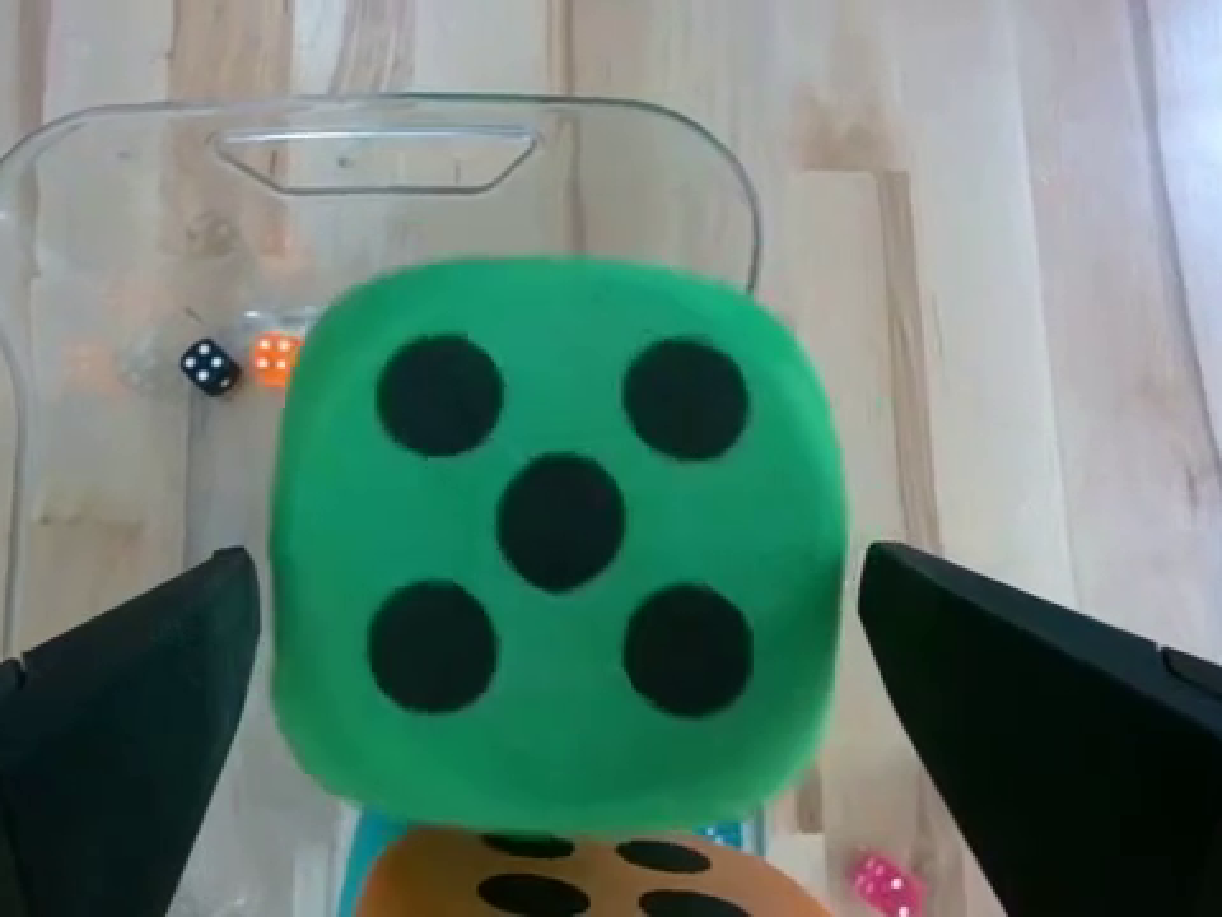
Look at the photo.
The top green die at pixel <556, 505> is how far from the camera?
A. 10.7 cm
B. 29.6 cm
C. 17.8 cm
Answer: A
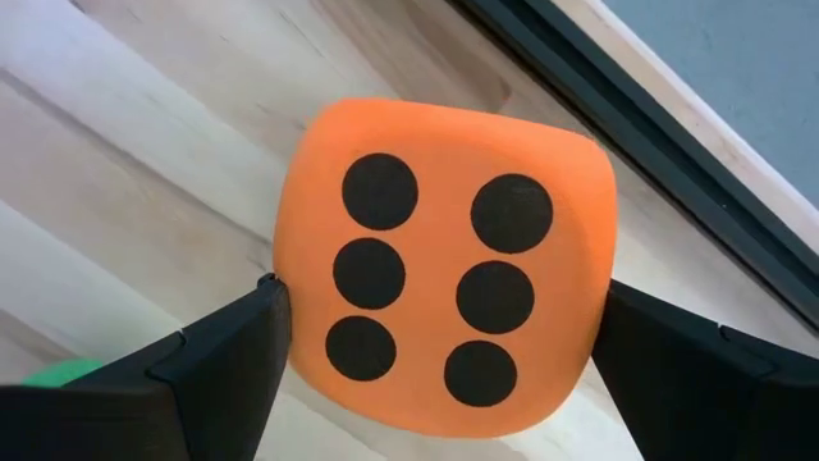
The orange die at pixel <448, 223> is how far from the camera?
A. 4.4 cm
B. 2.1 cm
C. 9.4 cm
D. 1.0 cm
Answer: C
